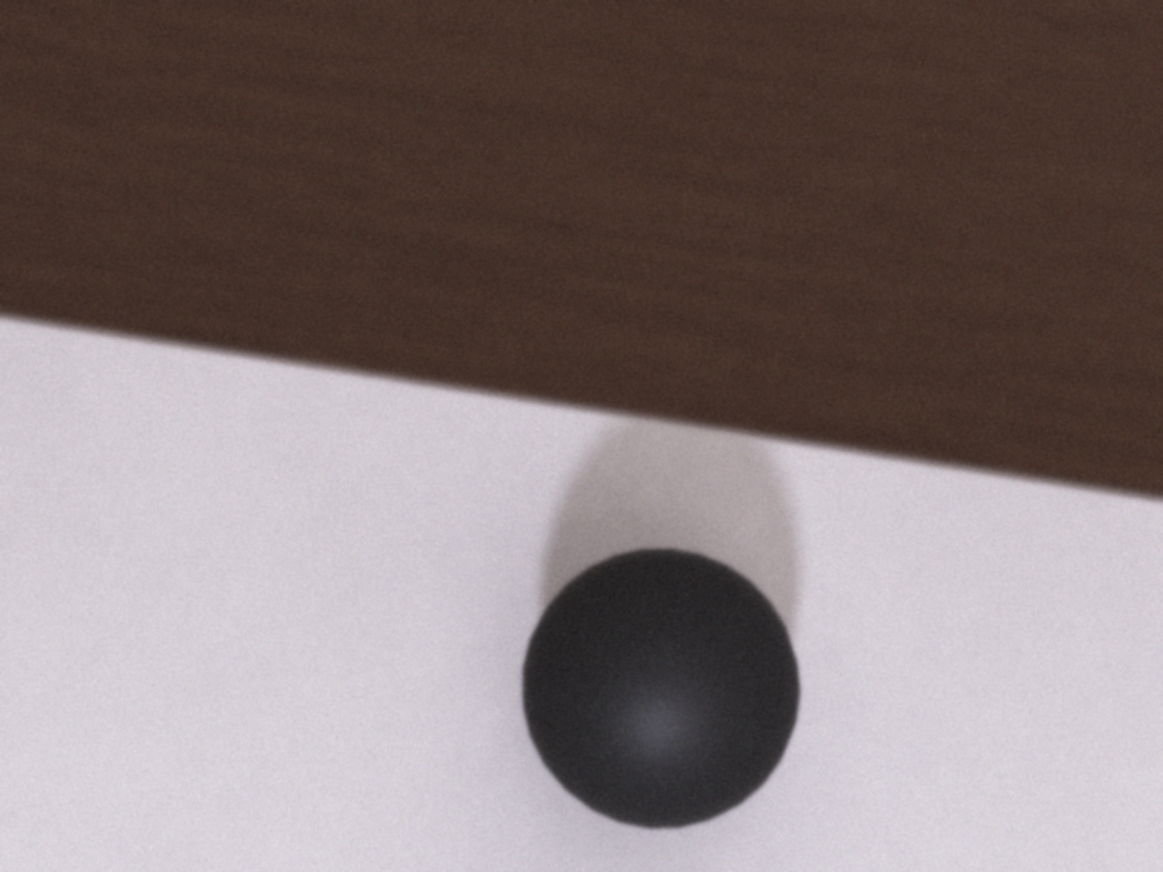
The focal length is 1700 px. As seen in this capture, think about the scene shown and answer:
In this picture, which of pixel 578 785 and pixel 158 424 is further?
pixel 158 424

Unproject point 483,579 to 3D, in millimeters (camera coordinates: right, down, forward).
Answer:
(-16, 23, 273)

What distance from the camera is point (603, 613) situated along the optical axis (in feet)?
0.754

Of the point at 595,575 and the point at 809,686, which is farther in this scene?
the point at 809,686

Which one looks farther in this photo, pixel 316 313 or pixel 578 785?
pixel 316 313

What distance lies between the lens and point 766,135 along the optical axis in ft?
3.924

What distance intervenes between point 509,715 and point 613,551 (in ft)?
0.106

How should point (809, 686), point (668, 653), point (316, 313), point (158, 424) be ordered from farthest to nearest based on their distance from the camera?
point (316, 313), point (158, 424), point (809, 686), point (668, 653)

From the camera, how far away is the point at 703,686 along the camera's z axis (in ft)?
0.736

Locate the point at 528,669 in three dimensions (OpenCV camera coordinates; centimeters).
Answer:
(-0.7, 3.3, 23.8)

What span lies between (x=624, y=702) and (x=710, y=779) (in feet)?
0.053

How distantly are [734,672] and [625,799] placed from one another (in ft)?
0.075

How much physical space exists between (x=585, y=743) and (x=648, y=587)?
2.3cm

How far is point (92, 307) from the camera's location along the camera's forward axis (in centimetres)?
111.8

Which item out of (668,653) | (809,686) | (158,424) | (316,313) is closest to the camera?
(668,653)

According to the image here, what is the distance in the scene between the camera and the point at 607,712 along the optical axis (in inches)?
8.87

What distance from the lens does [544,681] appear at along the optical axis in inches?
9.15

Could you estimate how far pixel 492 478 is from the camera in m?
0.282

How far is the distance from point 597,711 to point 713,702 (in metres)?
0.015

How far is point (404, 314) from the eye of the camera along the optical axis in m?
1.118

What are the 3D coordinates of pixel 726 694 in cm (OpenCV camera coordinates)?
(1.9, 3.4, 22.5)

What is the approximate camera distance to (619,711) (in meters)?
0.225
